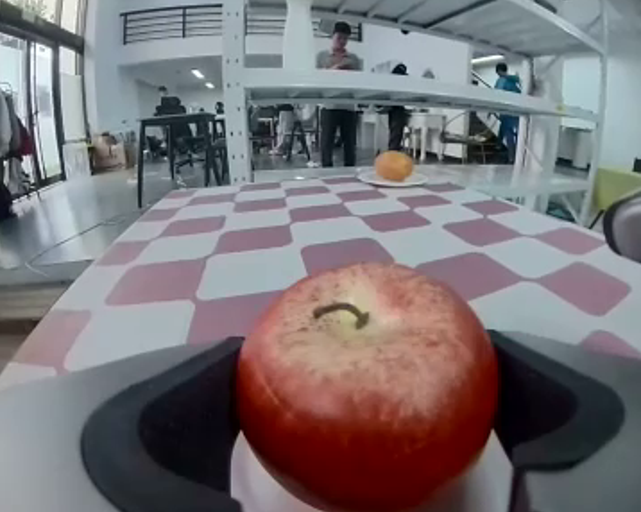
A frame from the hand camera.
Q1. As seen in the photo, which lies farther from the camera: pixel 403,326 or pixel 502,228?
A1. pixel 502,228

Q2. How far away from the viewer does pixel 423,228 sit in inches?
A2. 12.5 inches

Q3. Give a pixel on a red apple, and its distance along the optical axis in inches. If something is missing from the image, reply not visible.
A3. 366,385, 2.7 inches

